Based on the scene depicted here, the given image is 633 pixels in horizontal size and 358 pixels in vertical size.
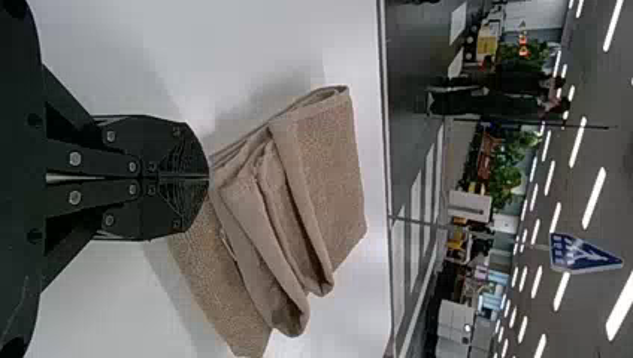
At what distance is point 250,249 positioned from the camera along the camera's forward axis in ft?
0.783

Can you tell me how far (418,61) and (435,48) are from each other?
1.023 meters

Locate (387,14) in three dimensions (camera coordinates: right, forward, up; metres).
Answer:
(0.636, 2.895, 1.474)

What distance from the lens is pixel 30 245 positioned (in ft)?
0.336

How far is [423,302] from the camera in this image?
22.031 ft

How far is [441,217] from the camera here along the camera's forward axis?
23.394 ft

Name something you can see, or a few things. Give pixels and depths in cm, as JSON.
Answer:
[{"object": "towel", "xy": [329, 172], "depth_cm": 31.2}]

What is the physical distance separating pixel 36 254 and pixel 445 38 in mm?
6216

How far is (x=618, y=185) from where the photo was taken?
4852 mm

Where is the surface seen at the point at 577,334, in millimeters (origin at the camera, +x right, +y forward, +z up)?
(4326, 5323, -2618)

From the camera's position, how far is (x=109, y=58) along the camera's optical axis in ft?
0.539

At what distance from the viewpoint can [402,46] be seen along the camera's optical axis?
11.159ft

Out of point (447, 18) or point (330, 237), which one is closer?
point (330, 237)

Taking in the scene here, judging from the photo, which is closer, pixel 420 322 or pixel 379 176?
pixel 379 176

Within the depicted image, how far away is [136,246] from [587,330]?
6834 millimetres

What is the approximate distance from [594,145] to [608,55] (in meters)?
1.842

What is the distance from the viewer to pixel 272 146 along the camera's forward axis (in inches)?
9.78
